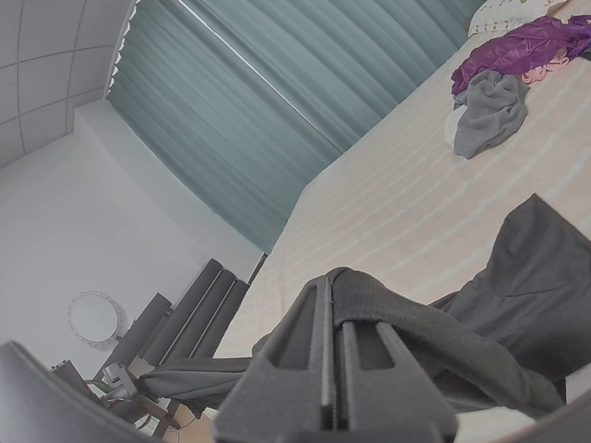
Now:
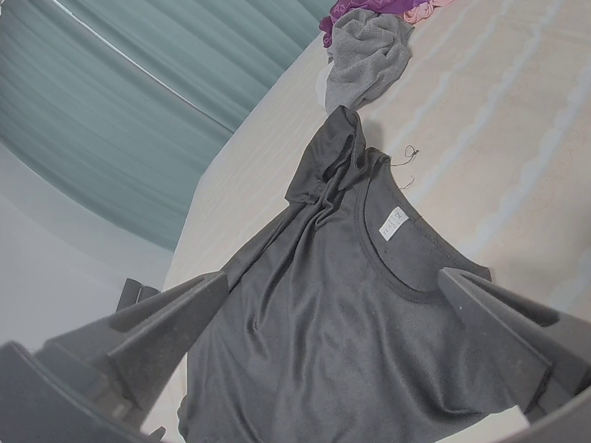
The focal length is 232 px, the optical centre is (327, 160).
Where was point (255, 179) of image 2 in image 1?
[379, 195]
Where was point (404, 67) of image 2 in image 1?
[521, 123]
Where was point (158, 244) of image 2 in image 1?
[248, 238]
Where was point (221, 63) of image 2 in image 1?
[339, 89]
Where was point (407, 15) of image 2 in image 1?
[525, 76]
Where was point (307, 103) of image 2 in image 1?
[431, 139]
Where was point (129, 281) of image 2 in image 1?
[212, 262]
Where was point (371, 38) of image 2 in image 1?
[498, 97]
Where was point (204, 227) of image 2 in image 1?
[318, 228]
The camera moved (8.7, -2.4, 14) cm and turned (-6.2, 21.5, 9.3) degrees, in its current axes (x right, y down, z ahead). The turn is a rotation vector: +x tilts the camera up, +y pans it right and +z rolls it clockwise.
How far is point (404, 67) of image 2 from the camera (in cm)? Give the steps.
Match in image 1: (521, 123)
Lens distortion: too large to triangulate
Estimated depth ≈ 35.8 cm
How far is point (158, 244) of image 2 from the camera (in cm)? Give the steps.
Match in image 1: (248, 238)
Lens distortion: too large to triangulate
Estimated depth ≈ 205.5 cm
